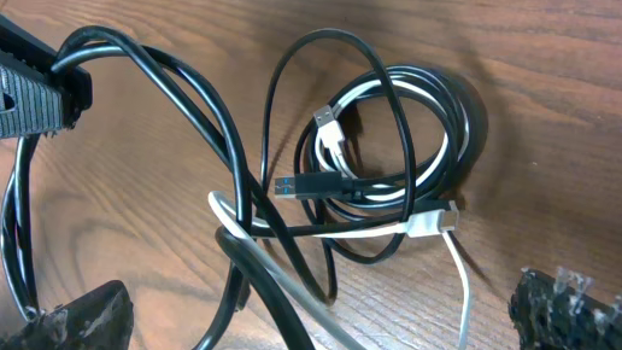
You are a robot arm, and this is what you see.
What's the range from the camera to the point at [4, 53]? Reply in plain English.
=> The distance between the lens and the point at [4, 53] is 11.9 centimetres.
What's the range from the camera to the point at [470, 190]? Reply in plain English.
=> The distance between the lens and the point at [470, 190] is 21.7 centimetres.
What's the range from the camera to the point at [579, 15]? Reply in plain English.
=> The distance between the lens and the point at [579, 15] is 21.9 centimetres.
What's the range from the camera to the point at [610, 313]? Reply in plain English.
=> The distance between the lens and the point at [610, 313] is 6.5 centimetres.
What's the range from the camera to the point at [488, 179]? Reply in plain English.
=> The distance between the lens and the point at [488, 179] is 21.4 centimetres.
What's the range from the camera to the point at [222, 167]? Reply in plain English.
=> The distance between the lens and the point at [222, 167] is 31.6 centimetres.
